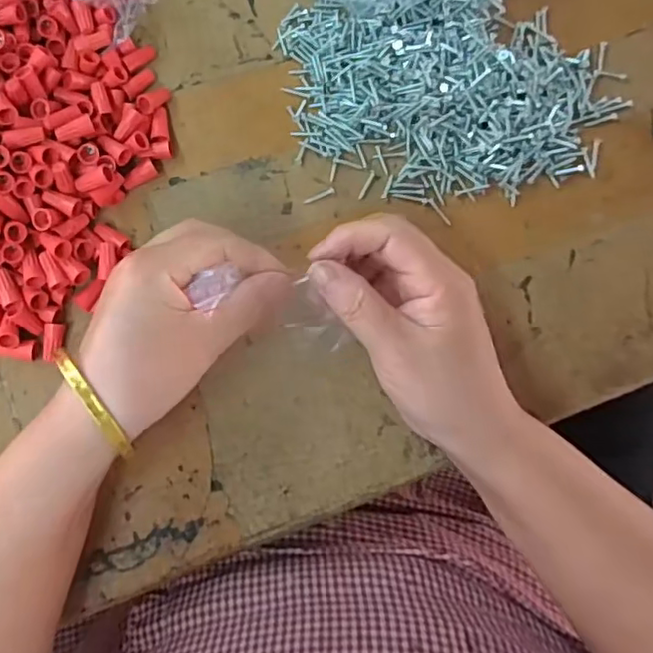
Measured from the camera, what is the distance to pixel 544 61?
40.3 cm

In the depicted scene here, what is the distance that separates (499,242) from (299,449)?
17.4 cm

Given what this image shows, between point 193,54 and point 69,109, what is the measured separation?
93mm

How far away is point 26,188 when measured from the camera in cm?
30.7

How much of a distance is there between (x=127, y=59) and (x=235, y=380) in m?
0.210

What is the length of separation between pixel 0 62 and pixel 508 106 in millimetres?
311

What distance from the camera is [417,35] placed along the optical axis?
0.380m

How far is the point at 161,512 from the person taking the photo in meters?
0.336

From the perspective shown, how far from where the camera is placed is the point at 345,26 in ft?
1.225

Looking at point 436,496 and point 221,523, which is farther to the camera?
point 436,496

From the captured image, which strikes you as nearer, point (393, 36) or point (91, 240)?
point (91, 240)

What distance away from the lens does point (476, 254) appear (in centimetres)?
39.2

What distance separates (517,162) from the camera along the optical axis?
1.287 feet

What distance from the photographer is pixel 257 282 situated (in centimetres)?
30.2

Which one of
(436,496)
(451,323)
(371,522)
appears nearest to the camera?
(451,323)

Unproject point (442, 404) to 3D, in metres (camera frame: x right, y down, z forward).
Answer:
(0.050, 0.033, 0.313)

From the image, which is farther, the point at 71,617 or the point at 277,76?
the point at 277,76

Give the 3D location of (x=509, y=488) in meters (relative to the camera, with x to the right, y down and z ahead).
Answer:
(0.080, 0.072, 0.330)

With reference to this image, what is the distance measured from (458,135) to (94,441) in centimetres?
27.7

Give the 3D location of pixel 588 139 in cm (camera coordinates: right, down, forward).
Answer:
(15.7, -12.1, 40.7)

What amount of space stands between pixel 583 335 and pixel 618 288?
0.038 metres

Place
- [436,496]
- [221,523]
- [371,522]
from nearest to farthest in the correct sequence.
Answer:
[221,523], [371,522], [436,496]

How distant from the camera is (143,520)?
0.333 m
